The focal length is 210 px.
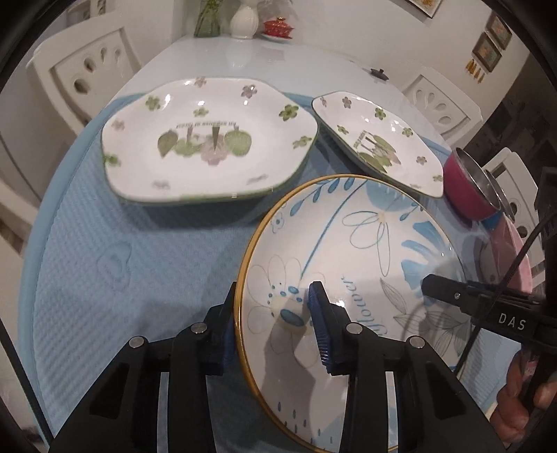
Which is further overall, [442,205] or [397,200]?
[442,205]

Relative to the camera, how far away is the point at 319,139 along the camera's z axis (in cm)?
21.3

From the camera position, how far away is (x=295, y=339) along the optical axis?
11.2cm

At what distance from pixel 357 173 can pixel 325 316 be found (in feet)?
0.517

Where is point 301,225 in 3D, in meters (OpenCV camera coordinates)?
(0.017, -0.005, 0.139)

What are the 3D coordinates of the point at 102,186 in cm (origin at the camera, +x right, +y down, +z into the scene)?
(-14.4, -3.9, 13.3)

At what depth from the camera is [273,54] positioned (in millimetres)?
398

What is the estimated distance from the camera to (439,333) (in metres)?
0.128

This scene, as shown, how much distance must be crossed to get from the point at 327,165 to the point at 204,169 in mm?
113

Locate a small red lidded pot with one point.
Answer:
(276, 27)

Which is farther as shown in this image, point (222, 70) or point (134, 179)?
point (222, 70)

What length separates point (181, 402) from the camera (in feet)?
0.146

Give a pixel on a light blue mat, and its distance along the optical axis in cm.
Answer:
[122,251], 11.6 cm

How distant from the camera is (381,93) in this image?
429mm

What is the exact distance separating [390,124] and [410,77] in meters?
0.680

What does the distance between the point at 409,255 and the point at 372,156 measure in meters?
0.124

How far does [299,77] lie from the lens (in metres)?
0.334

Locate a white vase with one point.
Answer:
(243, 17)

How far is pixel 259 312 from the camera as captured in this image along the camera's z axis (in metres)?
0.106

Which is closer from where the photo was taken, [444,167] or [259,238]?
[259,238]
